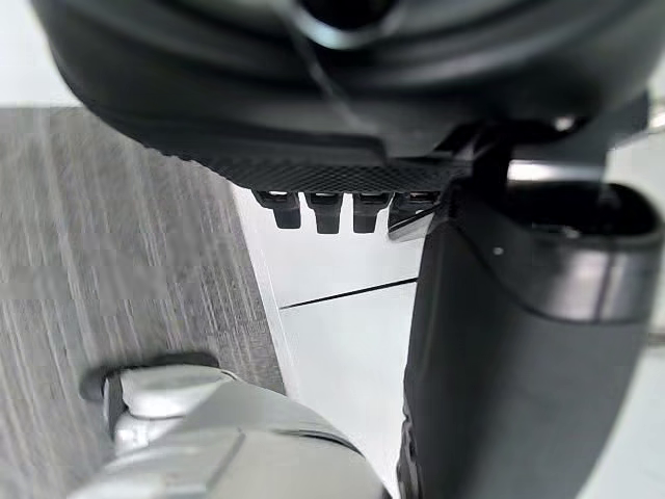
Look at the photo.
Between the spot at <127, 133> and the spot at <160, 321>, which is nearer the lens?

The spot at <127, 133>

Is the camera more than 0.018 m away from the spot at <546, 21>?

Yes

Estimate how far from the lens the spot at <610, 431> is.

About 0.053 m

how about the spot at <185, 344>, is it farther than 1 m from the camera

No

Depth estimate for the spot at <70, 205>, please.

About 0.519 m

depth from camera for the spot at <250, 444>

About 0.117 m

